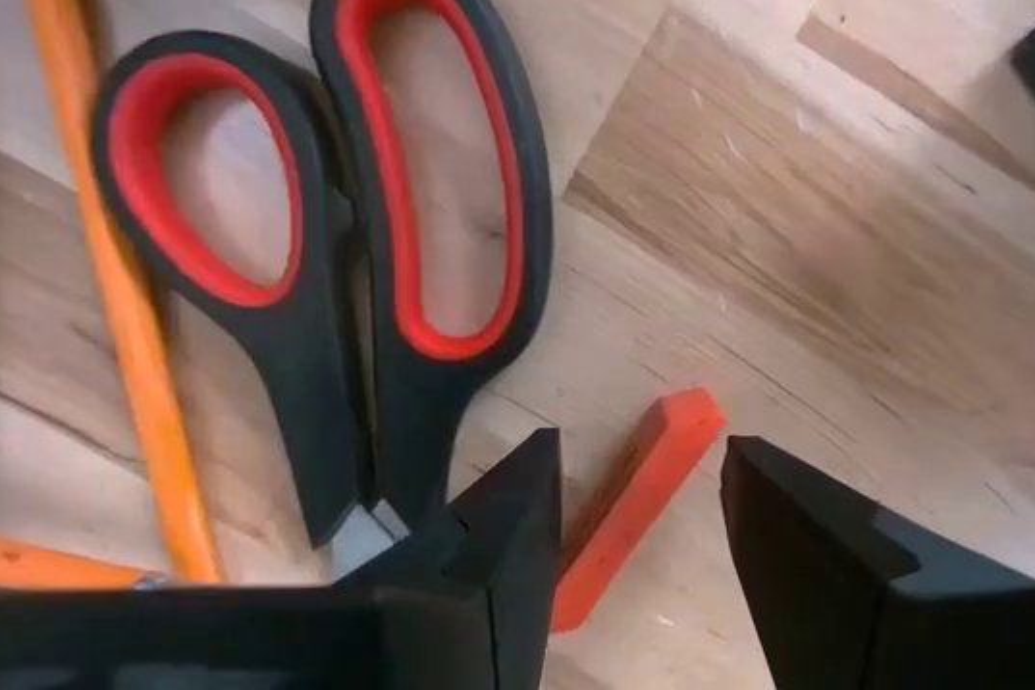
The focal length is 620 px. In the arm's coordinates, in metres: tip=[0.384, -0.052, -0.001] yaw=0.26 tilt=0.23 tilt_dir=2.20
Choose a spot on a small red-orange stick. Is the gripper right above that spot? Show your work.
Small red-orange stick: pixel (635, 500)
Spot straight below the gripper: (652, 444)
Offset right in the picture ≈ -0.003 m
Offset up in the picture ≈ -0.011 m
Picture right, in the arm's axes = (cos(yaw), sin(yaw)) = (cos(0.26), sin(0.26)) = (0.966, 0.257)
Picture up, in the arm's axes = (-sin(yaw), cos(yaw)) = (-0.257, 0.966)
Move = offset right · picture right + offset up · picture up = -0.003 · (0.966, 0.257) + (-0.011) · (-0.257, 0.966) = (0.000, -0.011) m
Goal = tip + move = (0.384, -0.052) + (0.000, -0.011) = (0.384, -0.063) m
Length of the move = √(0.000² + (-0.011)²) = 0.011 m
Lined up (within 0.02 m)? 0.011 < 0.02, so yes
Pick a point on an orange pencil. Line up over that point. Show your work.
Orange pencil: pixel (118, 286)
Spot straight below the gripper: (652, 444)
Offset right in the picture ≈ -0.095 m
Offset up in the picture ≈ 0.027 m
Picture right, in the arm's axes = (cos(yaw), sin(yaw)) = (cos(0.26), sin(0.26)) = (0.966, 0.257)
Picture up, in the arm's axes = (-sin(yaw), cos(yaw)) = (-0.257, 0.966)
Move = offset right · picture right + offset up · picture up = -0.095 · (0.966, 0.257) + 0.027 · (-0.257, 0.966) = (-0.099, 0.002) m
Goal = tip + move = (0.384, -0.052) + (-0.099, 0.002) = (0.285, -0.050) m
Length of the move = √((-0.099)² + 0.002²) = 0.099 m
Lined up to begin with (within 0.02 m)? 0.099 ≥ 0.02, so no
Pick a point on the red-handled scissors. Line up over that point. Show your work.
Red-handled scissors: pixel (347, 247)
Spot straight below the gripper: (652, 444)
Offset right in the picture ≈ -0.054 m
Offset up in the picture ≈ 0.034 m
Picture right, in the arm's axes = (cos(yaw), sin(yaw)) = (cos(0.26), sin(0.26)) = (0.966, 0.257)
Picture up, in the arm's axes = (-sin(yaw), cos(yaw)) = (-0.257, 0.966)
Move = offset right · picture right + offset up · picture up = -0.054 · (0.966, 0.257) + 0.034 · (-0.257, 0.966) = (-0.061, 0.019) m
Goal = tip + move = (0.384, -0.052) + (-0.061, 0.019) = (0.323, -0.033) m
Length of the move = √((-0.061)² + 0.019²) = 0.064 m
Lined up to begin with (within 0.02 m)? 0.064 ≥ 0.02, so no
